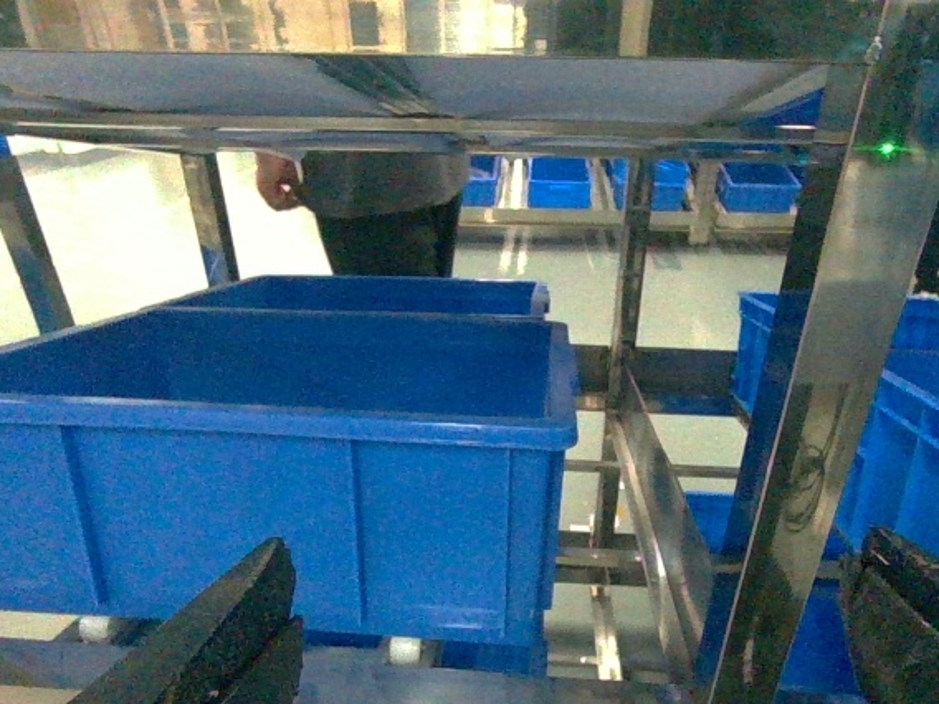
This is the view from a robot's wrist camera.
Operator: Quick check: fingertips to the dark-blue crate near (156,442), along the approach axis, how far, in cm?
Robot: Roughly 28.5 cm.
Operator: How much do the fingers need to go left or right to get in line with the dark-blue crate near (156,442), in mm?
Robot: Left: 238 mm.
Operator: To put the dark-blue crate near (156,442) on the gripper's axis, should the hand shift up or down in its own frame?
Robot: Down.
